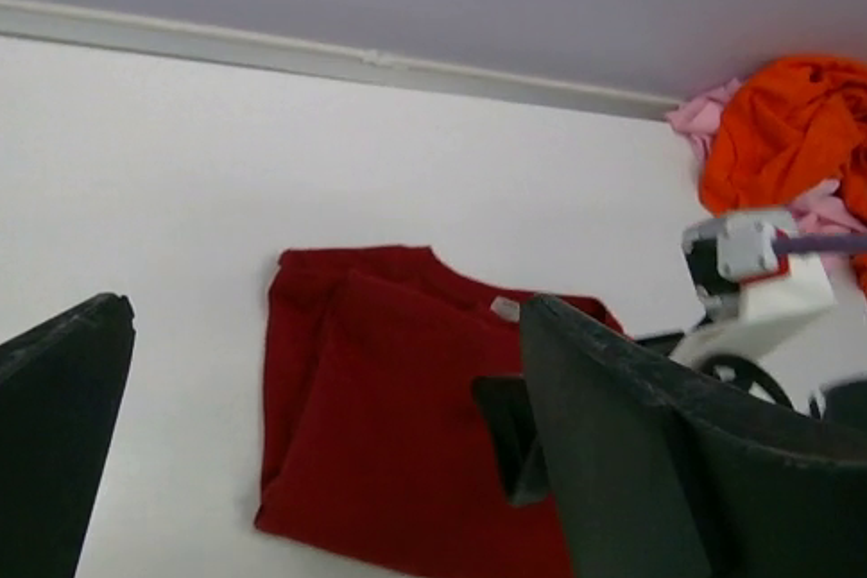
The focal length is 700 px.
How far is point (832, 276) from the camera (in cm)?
68.6
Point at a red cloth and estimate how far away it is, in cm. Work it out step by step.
Pixel: (380, 476)
Edge pixels: (417, 575), (435, 257)
Size in the image = √((435 − 417)² + (575 − 257)²) = 319 px
Physical size ≈ 22.3 cm
Distance from the camera = focal length × physical size ÷ size in the image = 700 × 22.3 ÷ 319 = 48.9 cm
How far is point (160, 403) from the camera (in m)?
0.447
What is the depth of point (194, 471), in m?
0.437
